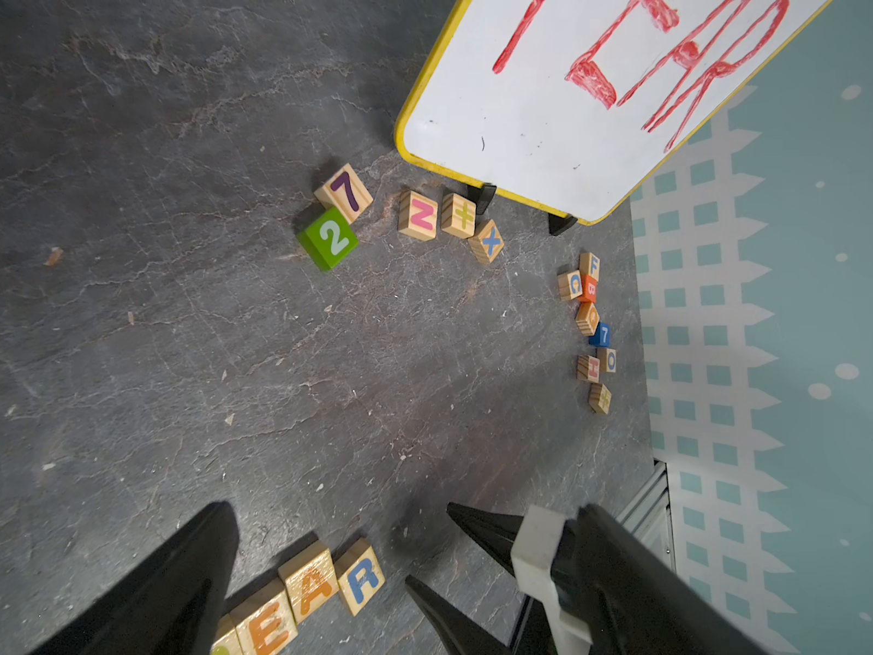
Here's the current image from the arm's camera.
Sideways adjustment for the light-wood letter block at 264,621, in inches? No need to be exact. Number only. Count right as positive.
-3
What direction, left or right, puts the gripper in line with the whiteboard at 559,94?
right
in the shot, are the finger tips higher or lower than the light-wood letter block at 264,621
higher
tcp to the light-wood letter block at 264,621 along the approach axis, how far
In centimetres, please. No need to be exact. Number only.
5
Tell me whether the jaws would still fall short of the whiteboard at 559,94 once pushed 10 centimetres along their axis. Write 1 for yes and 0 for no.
1
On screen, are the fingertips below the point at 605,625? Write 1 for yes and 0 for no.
0
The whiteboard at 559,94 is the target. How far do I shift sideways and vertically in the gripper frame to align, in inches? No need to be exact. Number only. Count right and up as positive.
[5, 4]
